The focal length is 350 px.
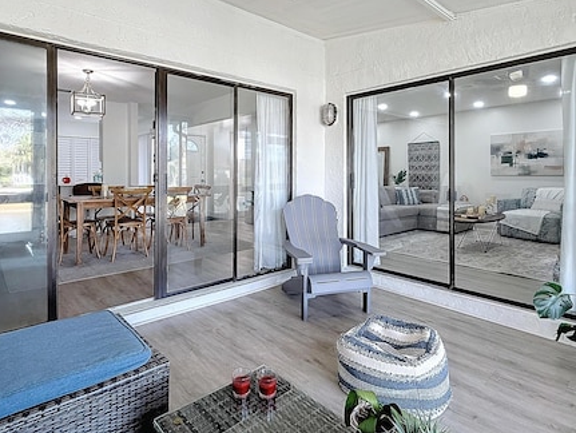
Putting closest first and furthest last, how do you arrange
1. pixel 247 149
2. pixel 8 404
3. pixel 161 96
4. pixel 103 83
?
pixel 8 404 < pixel 161 96 < pixel 247 149 < pixel 103 83

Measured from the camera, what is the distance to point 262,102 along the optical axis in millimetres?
3819

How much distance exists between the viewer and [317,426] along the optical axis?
1.38m

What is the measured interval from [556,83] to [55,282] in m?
4.24

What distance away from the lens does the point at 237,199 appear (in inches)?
148

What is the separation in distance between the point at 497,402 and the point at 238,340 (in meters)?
1.74

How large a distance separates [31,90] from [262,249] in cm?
255

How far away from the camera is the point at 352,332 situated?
7.49 ft

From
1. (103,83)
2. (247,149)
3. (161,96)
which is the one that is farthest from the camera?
(103,83)

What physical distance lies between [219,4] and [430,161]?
8.87 feet

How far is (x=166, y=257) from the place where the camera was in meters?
3.30

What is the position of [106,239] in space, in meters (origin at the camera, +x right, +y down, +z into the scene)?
(-3.07, 0.35, 6.04)

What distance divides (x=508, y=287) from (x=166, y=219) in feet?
10.9

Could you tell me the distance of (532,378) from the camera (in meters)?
2.29

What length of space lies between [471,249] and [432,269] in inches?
18.2

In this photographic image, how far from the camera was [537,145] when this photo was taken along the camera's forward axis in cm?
299

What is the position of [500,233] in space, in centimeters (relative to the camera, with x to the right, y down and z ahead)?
(231, 16, 372)

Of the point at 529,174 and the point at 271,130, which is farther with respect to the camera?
the point at 271,130

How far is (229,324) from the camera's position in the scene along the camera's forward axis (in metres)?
3.09

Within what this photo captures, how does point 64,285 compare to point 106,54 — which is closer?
point 106,54

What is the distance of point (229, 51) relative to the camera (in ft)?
10.8

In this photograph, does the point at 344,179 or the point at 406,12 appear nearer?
the point at 406,12

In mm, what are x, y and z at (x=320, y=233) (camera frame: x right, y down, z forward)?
(343, 150, 3634)
